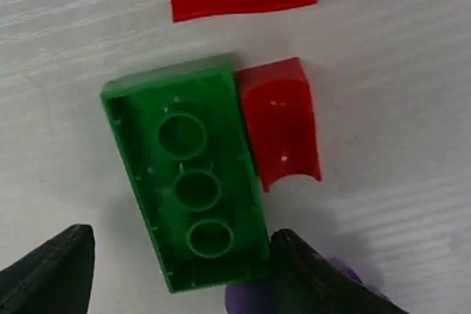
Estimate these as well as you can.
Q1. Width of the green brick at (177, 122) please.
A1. 30 mm.

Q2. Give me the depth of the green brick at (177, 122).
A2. 132 mm.

